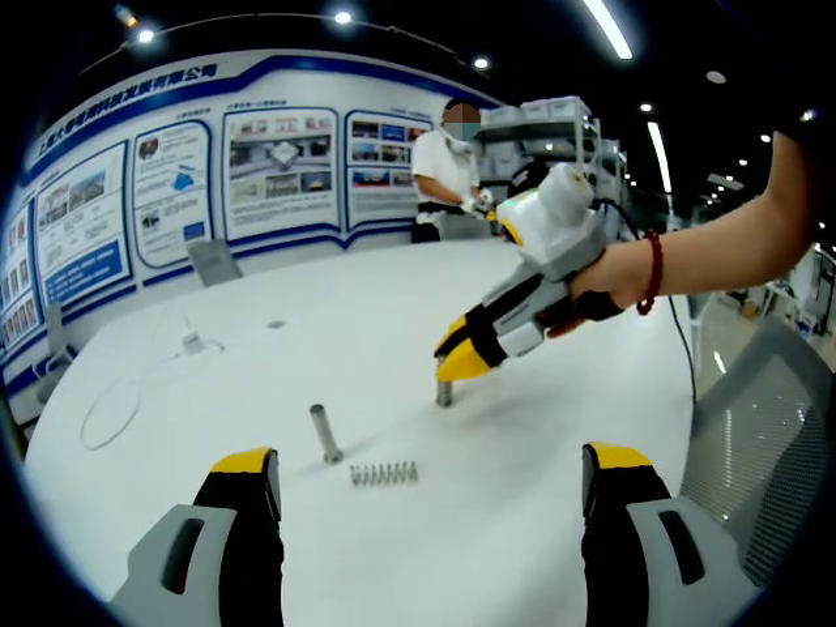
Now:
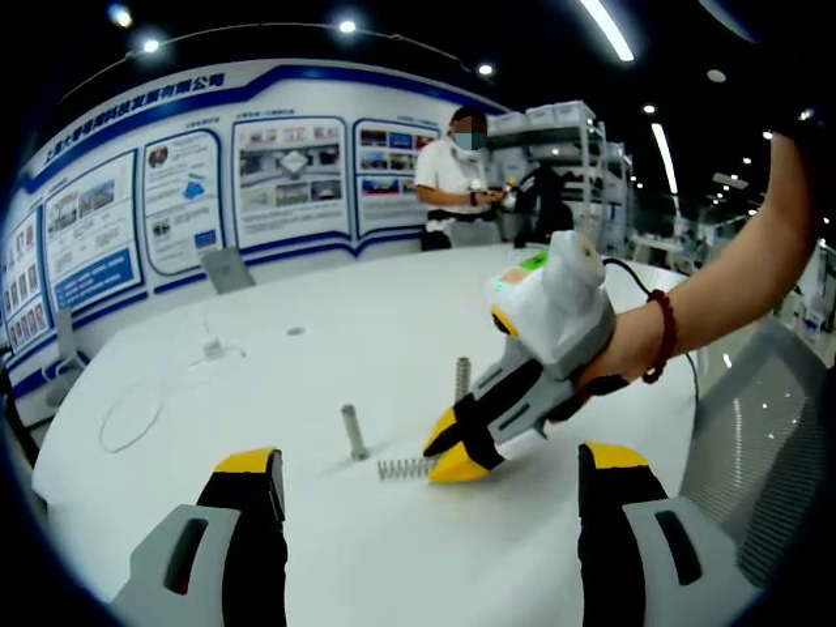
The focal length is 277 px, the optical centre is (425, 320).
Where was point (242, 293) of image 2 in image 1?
[229, 285]
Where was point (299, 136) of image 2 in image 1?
[290, 127]
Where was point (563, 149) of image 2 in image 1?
[557, 144]
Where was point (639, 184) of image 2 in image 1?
[633, 182]
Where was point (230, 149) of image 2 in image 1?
[220, 140]
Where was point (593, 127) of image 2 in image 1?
[588, 123]
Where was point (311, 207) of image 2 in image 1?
[301, 198]
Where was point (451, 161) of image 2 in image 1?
[445, 151]
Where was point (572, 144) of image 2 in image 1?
[566, 139]
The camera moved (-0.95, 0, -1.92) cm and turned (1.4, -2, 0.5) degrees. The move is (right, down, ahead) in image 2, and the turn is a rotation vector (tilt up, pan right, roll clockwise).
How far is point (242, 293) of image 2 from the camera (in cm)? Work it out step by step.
Same point in image 1: (229, 285)
Lens distortion: too large to triangulate
Depth by eye ≈ 82.9 cm
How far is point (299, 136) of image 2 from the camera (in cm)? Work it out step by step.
Same point in image 1: (290, 127)
Lens distortion: too large to triangulate
Depth by eye ≈ 168.5 cm
